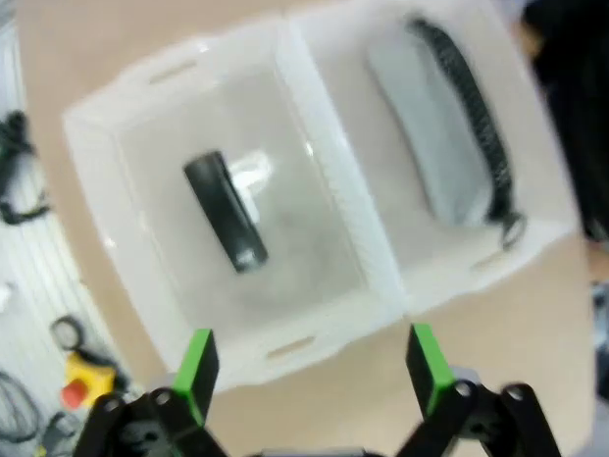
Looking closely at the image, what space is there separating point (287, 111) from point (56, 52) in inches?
11.70

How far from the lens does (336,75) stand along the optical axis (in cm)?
34.1

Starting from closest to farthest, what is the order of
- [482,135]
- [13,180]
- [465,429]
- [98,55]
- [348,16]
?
1. [465,429]
2. [482,135]
3. [348,16]
4. [98,55]
5. [13,180]

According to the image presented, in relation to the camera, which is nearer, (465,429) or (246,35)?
(465,429)

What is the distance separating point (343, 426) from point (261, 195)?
28.6 centimetres

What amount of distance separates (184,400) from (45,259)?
534 millimetres

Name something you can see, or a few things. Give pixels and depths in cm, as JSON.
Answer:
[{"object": "stapler", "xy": [226, 213], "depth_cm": 30.3}, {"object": "pouch", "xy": [436, 128], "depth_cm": 30.2}]

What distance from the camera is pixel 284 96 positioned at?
0.336 meters

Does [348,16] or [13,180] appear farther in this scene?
[13,180]

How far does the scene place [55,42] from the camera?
1.028 feet

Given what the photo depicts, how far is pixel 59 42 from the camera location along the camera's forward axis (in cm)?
31.4

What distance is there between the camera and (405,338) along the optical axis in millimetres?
374

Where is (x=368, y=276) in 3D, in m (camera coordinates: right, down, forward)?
(0.064, 0.047, 0.351)

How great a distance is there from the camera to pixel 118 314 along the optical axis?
352 millimetres

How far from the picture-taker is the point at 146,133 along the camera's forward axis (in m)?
0.331

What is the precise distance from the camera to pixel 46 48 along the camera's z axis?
313 millimetres

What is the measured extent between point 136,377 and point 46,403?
1.155 ft

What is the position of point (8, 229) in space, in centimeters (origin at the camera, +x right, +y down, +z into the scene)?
(-50.0, 0.0, 45.4)
